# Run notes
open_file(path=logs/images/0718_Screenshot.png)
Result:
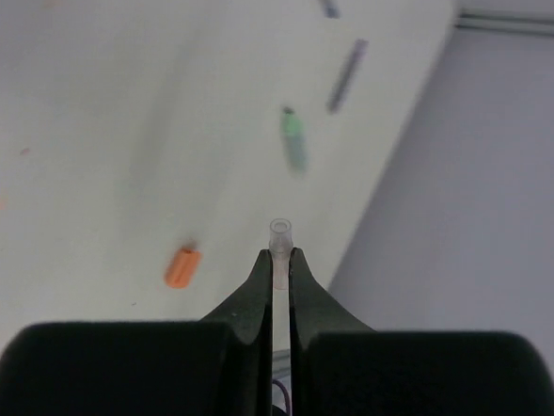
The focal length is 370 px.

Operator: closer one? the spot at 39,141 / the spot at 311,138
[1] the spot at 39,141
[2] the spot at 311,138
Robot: [1] the spot at 39,141
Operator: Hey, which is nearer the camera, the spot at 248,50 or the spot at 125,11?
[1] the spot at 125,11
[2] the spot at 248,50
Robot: [1] the spot at 125,11
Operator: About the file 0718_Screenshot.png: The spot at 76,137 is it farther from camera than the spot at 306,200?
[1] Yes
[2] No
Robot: [2] No
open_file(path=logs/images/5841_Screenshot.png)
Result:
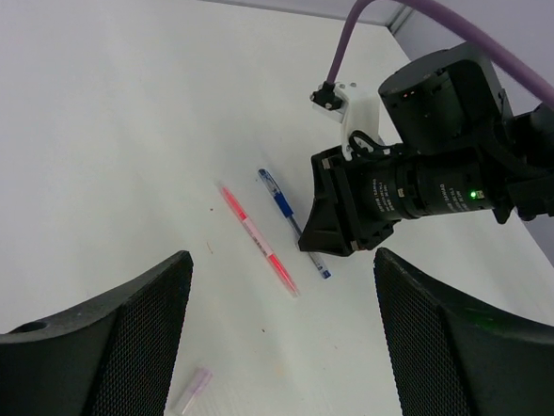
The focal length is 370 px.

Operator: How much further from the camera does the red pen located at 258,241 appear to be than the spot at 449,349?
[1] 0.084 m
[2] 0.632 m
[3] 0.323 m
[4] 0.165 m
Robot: [3] 0.323 m
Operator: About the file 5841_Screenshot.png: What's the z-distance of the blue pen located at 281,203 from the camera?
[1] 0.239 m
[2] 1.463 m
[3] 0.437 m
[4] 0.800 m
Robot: [3] 0.437 m
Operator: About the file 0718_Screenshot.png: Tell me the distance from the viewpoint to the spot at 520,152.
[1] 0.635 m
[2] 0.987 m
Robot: [1] 0.635 m
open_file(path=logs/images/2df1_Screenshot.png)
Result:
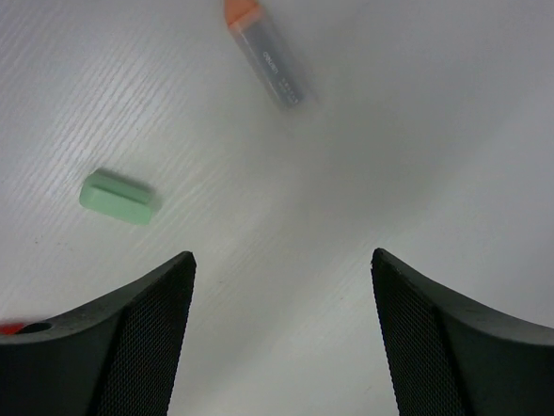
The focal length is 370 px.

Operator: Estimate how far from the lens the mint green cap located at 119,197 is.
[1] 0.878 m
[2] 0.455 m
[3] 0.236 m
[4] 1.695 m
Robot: [3] 0.236 m
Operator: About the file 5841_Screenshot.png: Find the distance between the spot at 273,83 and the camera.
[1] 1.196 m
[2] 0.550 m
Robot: [2] 0.550 m
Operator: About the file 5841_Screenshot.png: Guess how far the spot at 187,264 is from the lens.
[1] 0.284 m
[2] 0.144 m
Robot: [2] 0.144 m
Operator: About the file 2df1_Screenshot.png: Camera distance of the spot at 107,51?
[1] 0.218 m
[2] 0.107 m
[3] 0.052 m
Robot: [1] 0.218 m
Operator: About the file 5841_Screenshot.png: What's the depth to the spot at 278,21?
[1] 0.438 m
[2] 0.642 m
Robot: [2] 0.642 m
